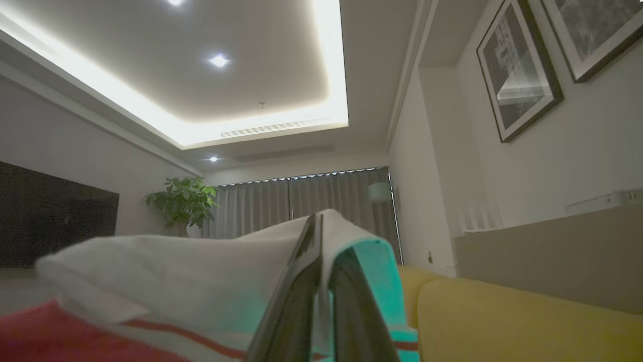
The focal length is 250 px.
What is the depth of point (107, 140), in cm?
246.0
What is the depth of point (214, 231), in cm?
387.3
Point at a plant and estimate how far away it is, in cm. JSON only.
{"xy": [184, 202], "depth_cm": 305.7}
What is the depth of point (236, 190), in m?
3.997
